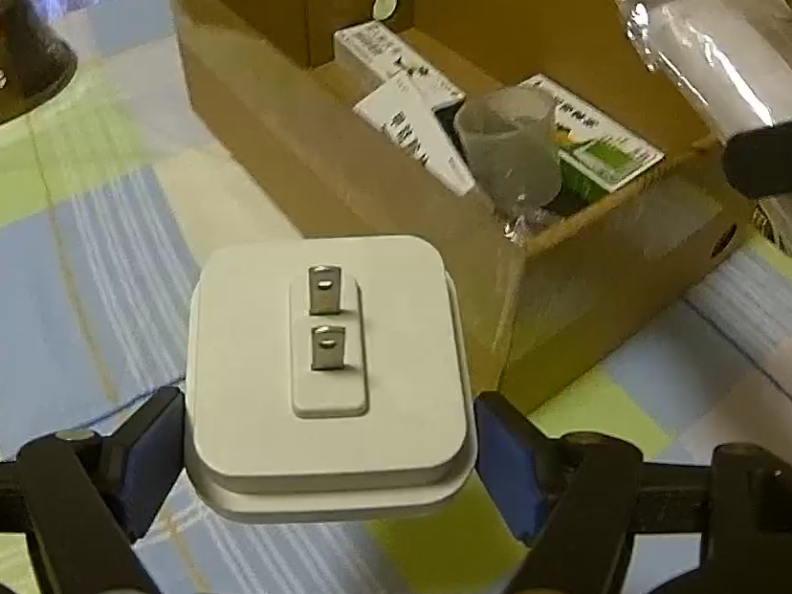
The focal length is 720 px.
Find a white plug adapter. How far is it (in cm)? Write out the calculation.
Location: (325, 386)
Opposite edges: (187, 385), (467, 373)
Span in pixels = √((467 − 187)² + (385 − 373)²) = 280 px
Physical span ≈ 5.5 cm
Distance from the camera = focal length × physical span ÷ span in pixels = 720 × 5.5 ÷ 280 = 14.1 cm
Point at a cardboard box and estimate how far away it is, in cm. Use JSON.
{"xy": [495, 6], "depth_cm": 49.1}
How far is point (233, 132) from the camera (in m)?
0.46
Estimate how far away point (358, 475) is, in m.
0.13
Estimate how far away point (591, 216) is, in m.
0.24
